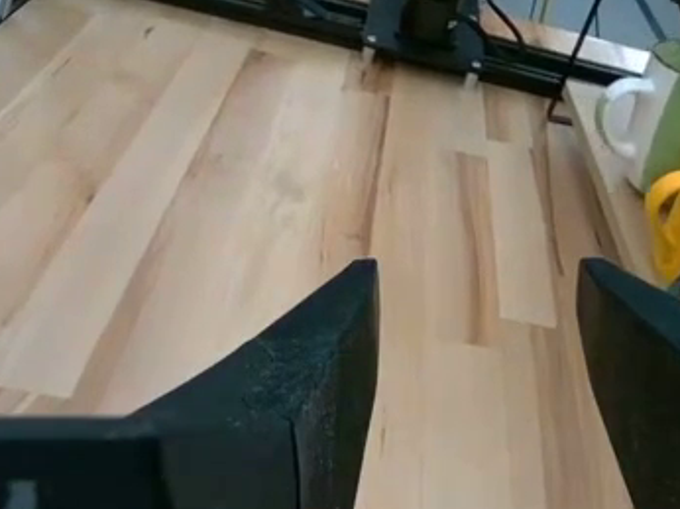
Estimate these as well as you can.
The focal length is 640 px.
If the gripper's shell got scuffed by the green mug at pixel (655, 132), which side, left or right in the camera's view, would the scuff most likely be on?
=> Right
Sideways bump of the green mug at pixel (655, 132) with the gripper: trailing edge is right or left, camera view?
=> Left
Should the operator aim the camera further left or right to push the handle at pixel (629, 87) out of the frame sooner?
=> Left
